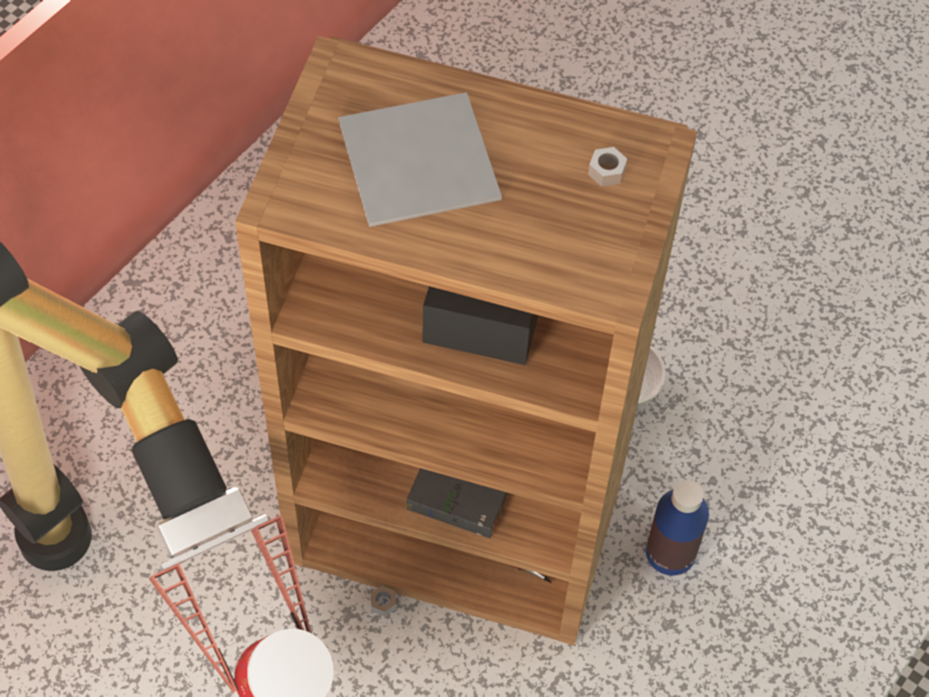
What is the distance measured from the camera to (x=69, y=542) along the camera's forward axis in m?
1.853

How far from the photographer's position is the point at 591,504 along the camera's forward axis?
5.126ft

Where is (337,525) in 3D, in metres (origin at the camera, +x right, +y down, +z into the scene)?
(-0.134, 0.187, 1.889)

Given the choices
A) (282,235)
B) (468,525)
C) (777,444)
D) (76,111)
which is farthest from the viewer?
(777,444)

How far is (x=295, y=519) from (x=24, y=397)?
336mm

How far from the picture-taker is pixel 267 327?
1.467 metres

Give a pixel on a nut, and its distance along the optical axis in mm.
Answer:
(386, 593), 1860 mm

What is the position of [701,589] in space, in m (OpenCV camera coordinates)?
(0.251, 0.254, 1.880)

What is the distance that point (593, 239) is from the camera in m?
1.344

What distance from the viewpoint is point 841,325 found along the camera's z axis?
6.732 ft

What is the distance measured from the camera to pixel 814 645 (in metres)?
1.850

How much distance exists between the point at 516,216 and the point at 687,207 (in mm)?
815

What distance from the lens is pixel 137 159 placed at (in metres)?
2.005

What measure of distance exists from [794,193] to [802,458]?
1.181 feet

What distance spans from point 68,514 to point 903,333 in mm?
957

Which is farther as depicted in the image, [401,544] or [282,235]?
[401,544]

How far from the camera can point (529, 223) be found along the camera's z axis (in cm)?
134.9

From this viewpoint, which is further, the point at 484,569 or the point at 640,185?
the point at 484,569
